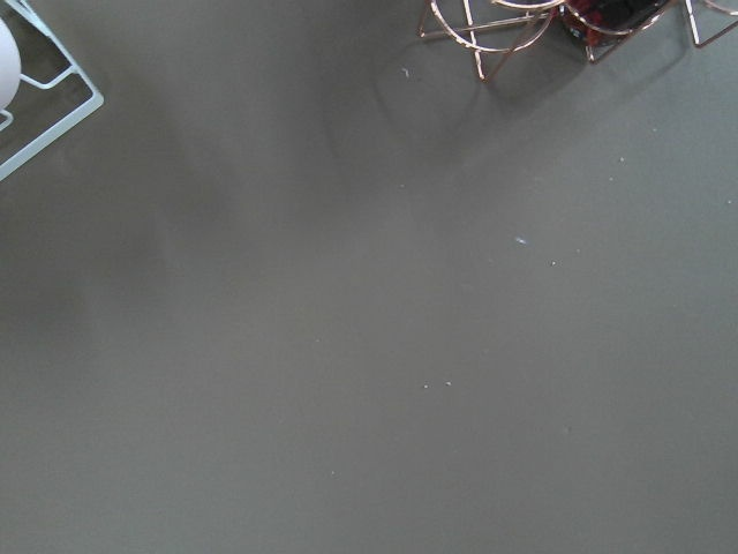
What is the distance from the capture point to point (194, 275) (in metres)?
0.396

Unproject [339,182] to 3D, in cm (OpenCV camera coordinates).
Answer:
(-2.3, -7.3, 40.5)

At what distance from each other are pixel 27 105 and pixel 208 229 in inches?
6.15

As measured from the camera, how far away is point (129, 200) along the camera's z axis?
1.290 feet

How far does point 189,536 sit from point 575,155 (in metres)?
0.411

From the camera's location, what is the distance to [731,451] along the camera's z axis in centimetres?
42.6

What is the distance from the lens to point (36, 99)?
387 mm

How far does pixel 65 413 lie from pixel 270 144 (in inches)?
9.73

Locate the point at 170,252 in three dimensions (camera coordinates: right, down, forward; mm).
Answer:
(-147, -21, 395)

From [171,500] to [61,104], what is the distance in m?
0.300

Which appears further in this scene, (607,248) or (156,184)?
(607,248)

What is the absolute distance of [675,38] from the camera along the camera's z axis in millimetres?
425

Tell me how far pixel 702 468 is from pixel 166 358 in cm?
42.5

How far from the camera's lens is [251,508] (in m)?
0.399

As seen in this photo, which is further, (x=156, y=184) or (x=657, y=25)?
(x=657, y=25)

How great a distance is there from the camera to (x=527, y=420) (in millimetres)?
414

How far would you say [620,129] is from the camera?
421 millimetres

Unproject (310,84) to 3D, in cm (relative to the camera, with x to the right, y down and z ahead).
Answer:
(-4.4, -14.7, 40.3)

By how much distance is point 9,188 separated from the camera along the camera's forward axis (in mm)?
387

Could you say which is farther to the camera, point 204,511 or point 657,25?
point 657,25

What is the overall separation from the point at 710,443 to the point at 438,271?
0.846 feet
